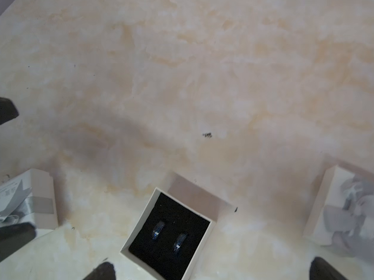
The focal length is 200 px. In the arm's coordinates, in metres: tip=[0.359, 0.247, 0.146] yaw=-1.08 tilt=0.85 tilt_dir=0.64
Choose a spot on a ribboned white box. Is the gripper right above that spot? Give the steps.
Ribboned white box: pixel (27, 202)
Where the gripper would land: (234, 255)
Gap right in the image: about -0.237 m
Gap up in the image: about 0.052 m
Image right, in the arm's axes = (cos(yaw), sin(yaw)) = (cos(-1.08), sin(-1.08)) = (0.471, -0.882)
Image up, in the arm's axes = (-sin(yaw), cos(yaw)) = (0.882, 0.471)
Move = gap right * image right + gap up * image up = -0.237 * (0.471, -0.882) + 0.052 * (0.882, 0.471) = (-0.066, 0.234) m
Target = tip + move = (0.359, 0.247) + (-0.066, 0.234) = (0.293, 0.481) m
Distance to move = sqrt((-0.066)^2 + 0.234^2) = 0.243 m
Lined up (within 0.02 m)? 0.243 >= 0.02, so no
